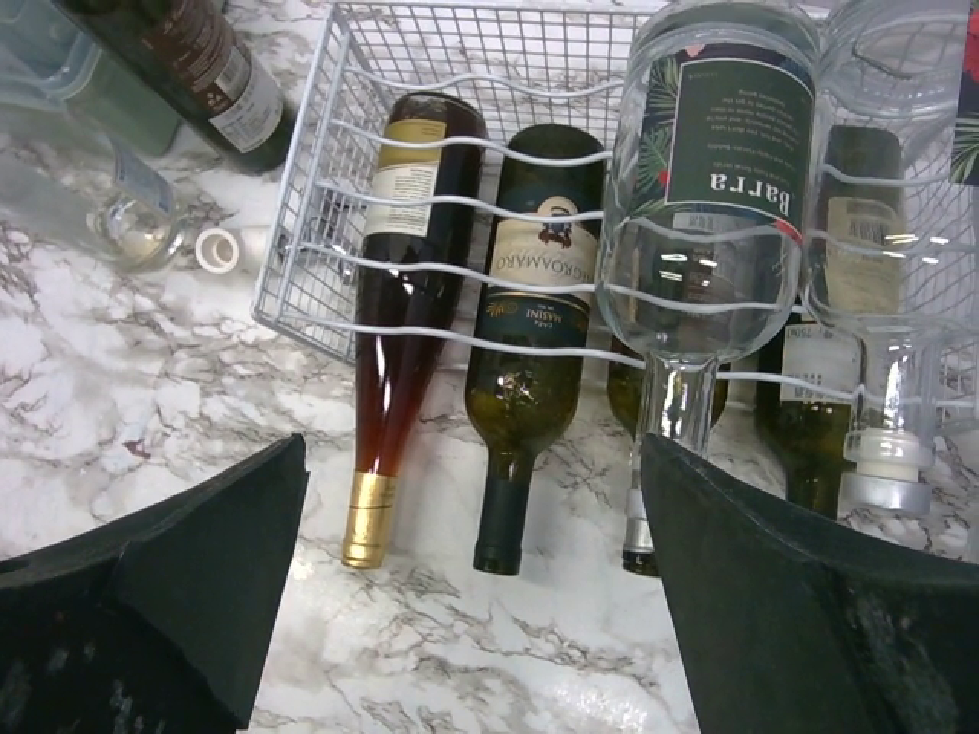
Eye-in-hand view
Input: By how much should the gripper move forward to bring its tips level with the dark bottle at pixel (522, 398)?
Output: About 14.3 cm.
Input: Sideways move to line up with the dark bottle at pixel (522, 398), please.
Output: Right 2.4 cm.
